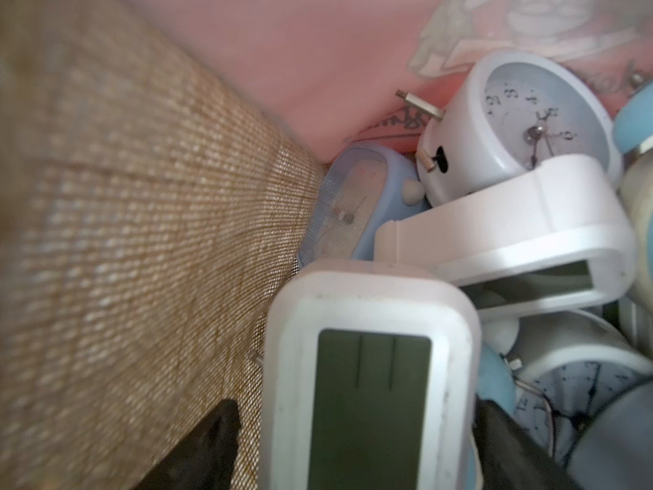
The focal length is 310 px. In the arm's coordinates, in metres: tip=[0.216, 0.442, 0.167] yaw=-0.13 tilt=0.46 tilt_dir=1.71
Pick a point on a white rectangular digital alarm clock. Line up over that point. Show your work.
White rectangular digital alarm clock: at (373, 387)
Where the gripper would land: (357, 421)
Gap right in the picture: about 0.007 m
Gap up in the picture: about 0.019 m
Picture right, in the arm's axes = (cos(yaw), sin(yaw)) = (cos(-0.13), sin(-0.13)) = (0.992, -0.130)
Picture up, in the arm's axes = (-sin(yaw), cos(yaw)) = (0.130, 0.992)
Move = gap right * picture right + gap up * picture up = 0.007 * (0.992, -0.130) + 0.019 * (0.130, 0.992) = (0.009, 0.018) m
Goal = tip + move = (0.216, 0.442) + (0.009, 0.018) = (0.225, 0.460) m
Length of the move = sqrt(0.009^2 + 0.018^2) = 0.02012 m
Lined up to begin with (within 0.02 m)? 0.02012 >= 0.02, so no
